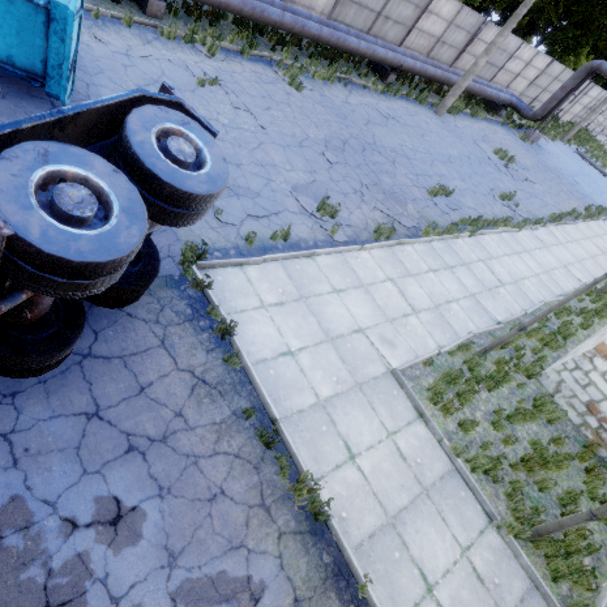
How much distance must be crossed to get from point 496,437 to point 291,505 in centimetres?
520

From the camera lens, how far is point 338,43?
17.5 meters

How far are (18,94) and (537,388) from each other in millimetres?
13261

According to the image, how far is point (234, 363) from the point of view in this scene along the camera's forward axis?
21.2ft

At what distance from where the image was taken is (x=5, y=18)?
253 inches

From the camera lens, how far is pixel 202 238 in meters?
7.95

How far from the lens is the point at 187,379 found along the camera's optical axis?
5982 mm

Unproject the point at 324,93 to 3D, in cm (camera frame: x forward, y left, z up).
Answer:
(1617, -71, 797)

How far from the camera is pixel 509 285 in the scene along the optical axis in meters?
14.0

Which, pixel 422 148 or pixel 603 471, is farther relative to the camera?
pixel 422 148

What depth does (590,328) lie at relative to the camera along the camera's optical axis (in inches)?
598

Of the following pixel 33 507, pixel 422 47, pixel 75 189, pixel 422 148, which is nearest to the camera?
pixel 75 189

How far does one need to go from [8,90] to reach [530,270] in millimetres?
16086

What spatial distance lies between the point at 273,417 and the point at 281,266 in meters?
3.43

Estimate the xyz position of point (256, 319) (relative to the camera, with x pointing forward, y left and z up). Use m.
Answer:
(7.42, 0.87, -0.29)

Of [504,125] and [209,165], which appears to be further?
[504,125]

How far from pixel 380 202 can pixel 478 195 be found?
7.07 m

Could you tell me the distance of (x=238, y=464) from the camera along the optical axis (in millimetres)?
5637

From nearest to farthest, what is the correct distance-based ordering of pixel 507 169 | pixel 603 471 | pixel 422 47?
pixel 603 471
pixel 507 169
pixel 422 47

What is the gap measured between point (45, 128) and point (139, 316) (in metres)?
3.10

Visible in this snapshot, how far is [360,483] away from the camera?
6.51 meters

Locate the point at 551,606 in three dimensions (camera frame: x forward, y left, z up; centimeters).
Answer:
(700, -389, -482)

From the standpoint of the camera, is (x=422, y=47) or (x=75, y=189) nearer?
(x=75, y=189)
